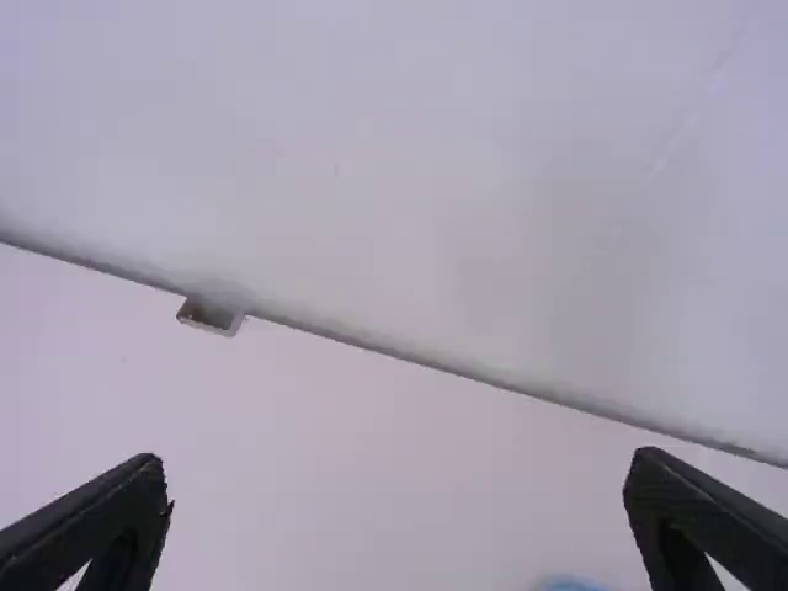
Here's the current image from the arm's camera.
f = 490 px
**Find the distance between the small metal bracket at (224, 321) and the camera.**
20.0 in

